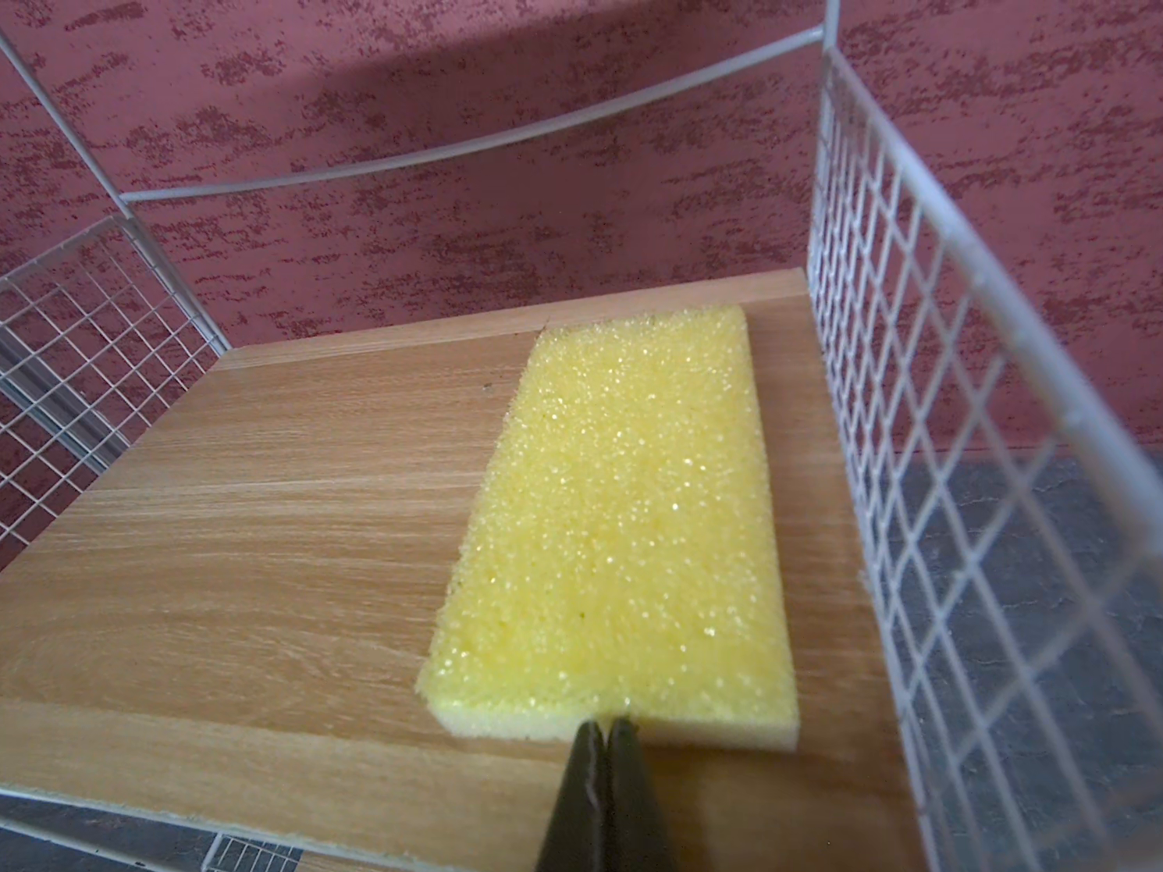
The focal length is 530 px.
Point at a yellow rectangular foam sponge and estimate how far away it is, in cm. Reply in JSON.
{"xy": [613, 603], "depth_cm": 10.7}
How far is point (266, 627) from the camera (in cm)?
14.6
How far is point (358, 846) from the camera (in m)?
0.103
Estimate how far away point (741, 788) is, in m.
0.091
